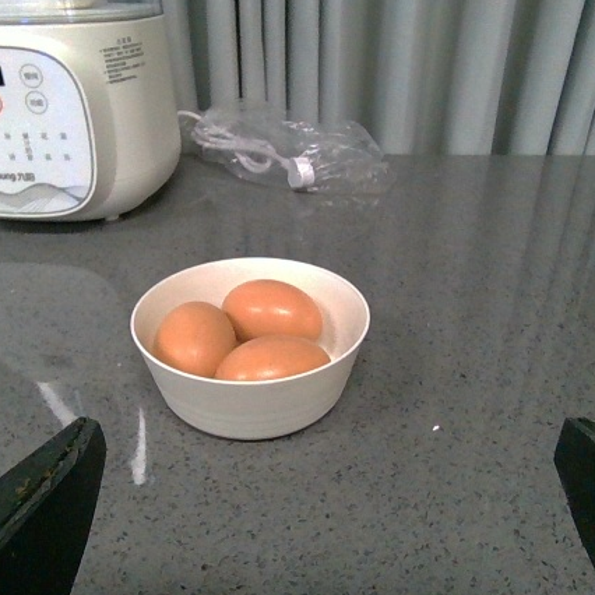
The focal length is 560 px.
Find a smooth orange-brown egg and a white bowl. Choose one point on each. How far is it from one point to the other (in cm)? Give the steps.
Smooth orange-brown egg: at (263, 307), depth ~ 29.8 cm
White bowl: at (235, 409), depth ~ 24.2 cm
Gap in the image plane ~ 4.6 cm
Depth gap = 29.8 - 24.2 = 5.6 cm
Distance = sqrt(gap in the image plane**2 + depth gap**2) = sqrt(4.6**2 + 5.6**2) = 7.2 cm
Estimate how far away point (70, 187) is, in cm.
44.8
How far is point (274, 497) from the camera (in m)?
0.236
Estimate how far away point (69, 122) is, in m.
0.421
